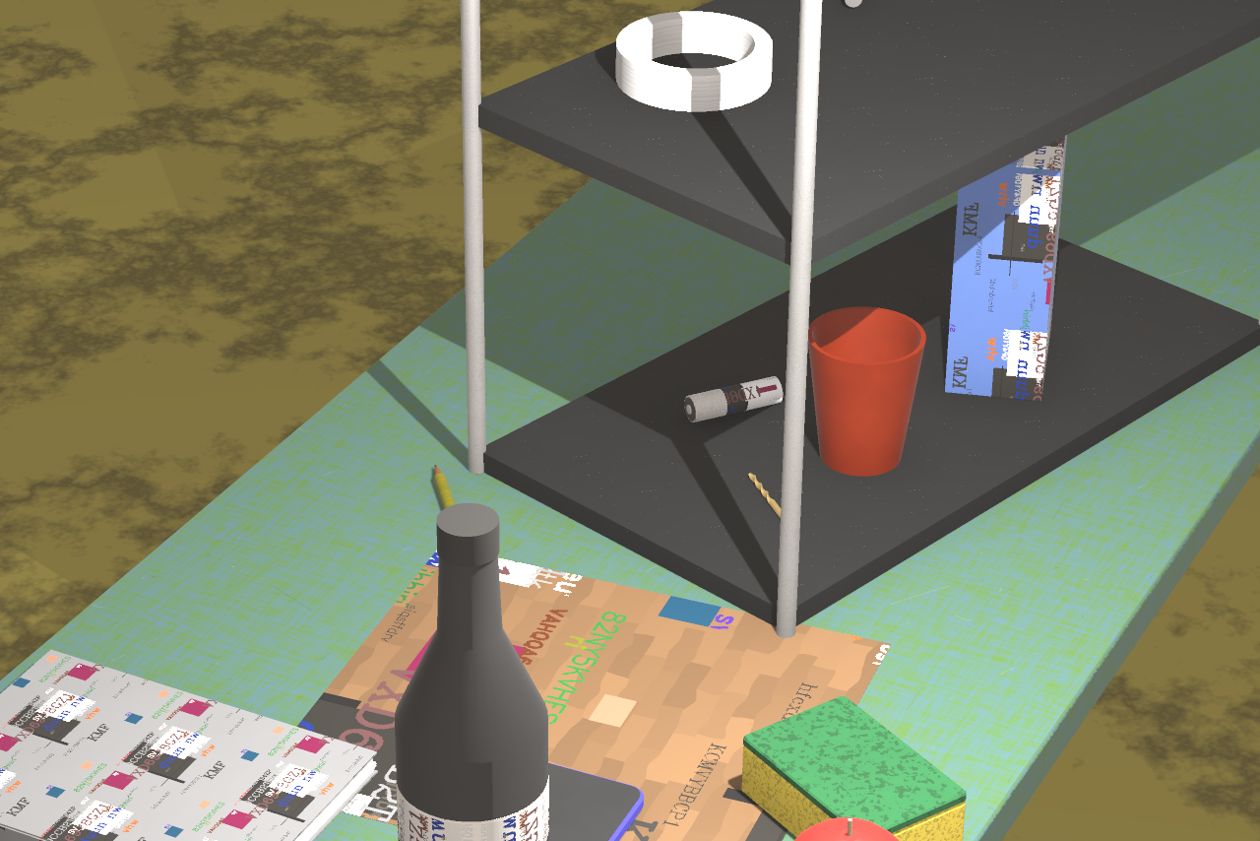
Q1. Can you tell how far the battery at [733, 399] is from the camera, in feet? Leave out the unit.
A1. 7.3

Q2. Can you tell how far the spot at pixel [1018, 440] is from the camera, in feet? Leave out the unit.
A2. 7.3

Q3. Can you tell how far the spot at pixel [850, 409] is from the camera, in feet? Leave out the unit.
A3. 7.1

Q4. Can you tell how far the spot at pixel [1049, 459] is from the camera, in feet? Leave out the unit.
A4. 7.3

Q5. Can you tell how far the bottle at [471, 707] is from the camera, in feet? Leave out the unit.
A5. 5.3

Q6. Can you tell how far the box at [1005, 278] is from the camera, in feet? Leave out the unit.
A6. 7.3

